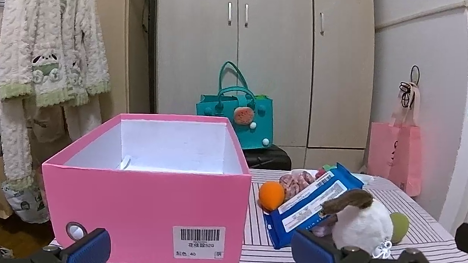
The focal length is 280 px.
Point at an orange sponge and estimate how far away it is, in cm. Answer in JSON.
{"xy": [271, 194], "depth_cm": 40.8}
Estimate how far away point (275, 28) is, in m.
1.122
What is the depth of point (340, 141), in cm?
128.7
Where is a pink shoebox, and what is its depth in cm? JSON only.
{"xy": [149, 212], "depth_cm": 26.2}
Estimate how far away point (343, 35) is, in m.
1.114
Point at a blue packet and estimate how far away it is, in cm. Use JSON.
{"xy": [308, 206], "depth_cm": 33.8}
